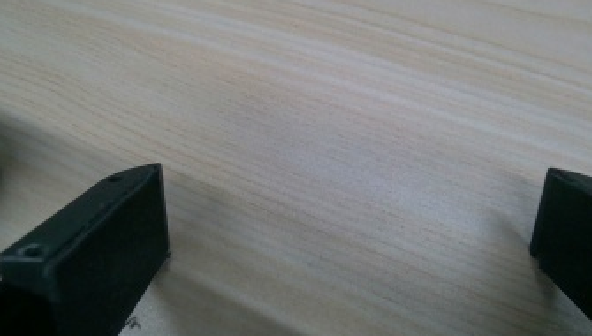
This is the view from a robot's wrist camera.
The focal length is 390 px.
Operator: Which is the closer of the two, the spot at pixel (x=566, y=198) or the spot at pixel (x=197, y=259)?
Robot: the spot at pixel (x=566, y=198)
Operator: Give me the depth of the spot at pixel (x=384, y=175).
Robot: 0.106 m
Operator: How much is the distance from the spot at pixel (x=200, y=188) to the spot at pixel (x=384, y=175)?
Robot: 0.051 m
